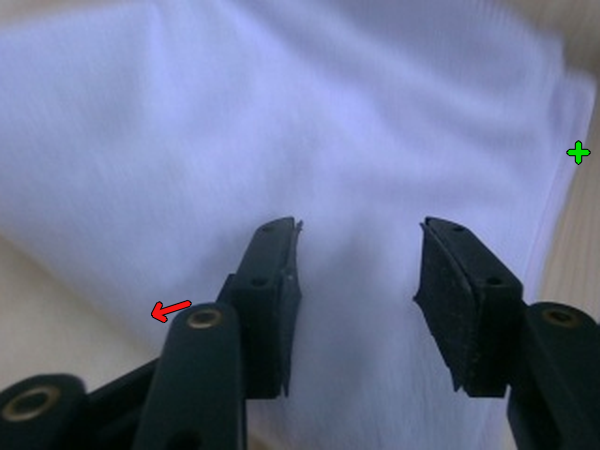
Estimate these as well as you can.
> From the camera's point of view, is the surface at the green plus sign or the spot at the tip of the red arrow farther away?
the surface at the green plus sign
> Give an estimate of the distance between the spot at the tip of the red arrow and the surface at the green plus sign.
22.7 cm
